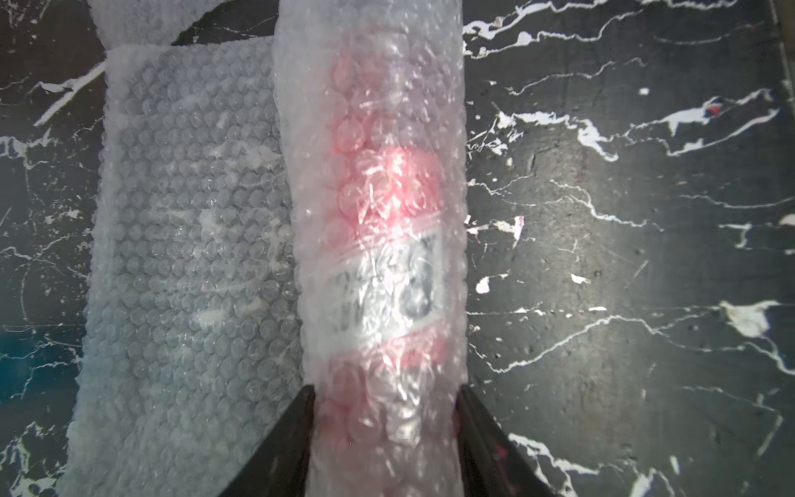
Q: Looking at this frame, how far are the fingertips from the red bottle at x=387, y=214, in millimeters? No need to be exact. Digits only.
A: 59
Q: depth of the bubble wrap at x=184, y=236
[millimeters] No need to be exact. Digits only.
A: 170
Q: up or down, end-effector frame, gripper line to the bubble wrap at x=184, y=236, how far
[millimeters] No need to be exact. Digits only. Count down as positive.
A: -15
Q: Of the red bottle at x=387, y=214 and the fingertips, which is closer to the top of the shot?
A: the red bottle at x=387, y=214
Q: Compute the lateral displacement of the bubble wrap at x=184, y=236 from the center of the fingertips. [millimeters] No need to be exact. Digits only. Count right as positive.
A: -124
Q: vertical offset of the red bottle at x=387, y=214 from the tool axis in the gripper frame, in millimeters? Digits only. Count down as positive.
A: -57
